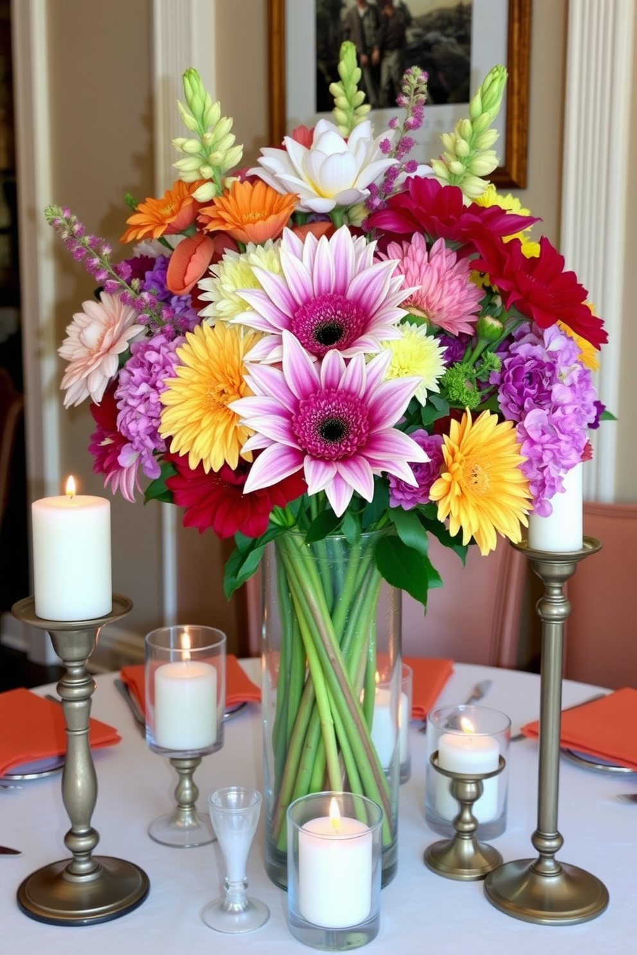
<question>How broad is the clear glass cylinder vase? (in cm) Tell me briefly.</question>
<answer>Maybe 11 centimetres.</answer>
<question>How wide is the small glass candle holder at pixel (185, 719) where the fingers would close on it? (in cm) Answer in a sentence.</question>
<answer>That'd be about 7 centimetres.</answer>
<question>How big is the small glass candle holder at pixel (185, 719) along its longest side? (in cm) Answer in a sentence.</question>
<answer>I'd say 20 centimetres.</answer>
<question>please estimate depth for the clear glass goblet
(in cm) Answer in a sentence.</question>
<answer>It's roughly 135 centimetres from the lens.</answer>
<question>Need to know how long the flower arrangement at pixel (332, 387) is before moving on. (in cm) Tell me briefly.</question>
<answer>Roughly 65 centimetres.</answer>
